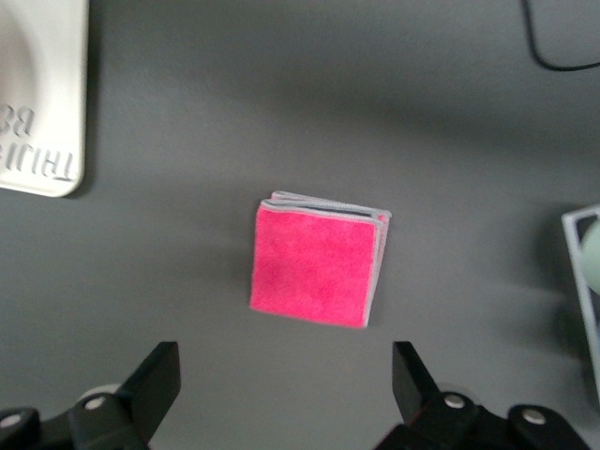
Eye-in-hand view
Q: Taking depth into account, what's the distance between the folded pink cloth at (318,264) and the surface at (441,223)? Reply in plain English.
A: Best guess: 12.5 cm.
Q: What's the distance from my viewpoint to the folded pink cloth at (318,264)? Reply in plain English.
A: Looks like 35.5 cm.
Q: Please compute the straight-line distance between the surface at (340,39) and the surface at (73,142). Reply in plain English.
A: I'd say 28.8 cm.
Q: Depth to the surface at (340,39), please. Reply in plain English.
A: Roughly 32.8 cm from the viewpoint.
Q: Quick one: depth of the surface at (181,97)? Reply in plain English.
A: 35.4 cm, roughly.
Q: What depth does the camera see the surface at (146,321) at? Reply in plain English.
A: Looks like 40.7 cm.
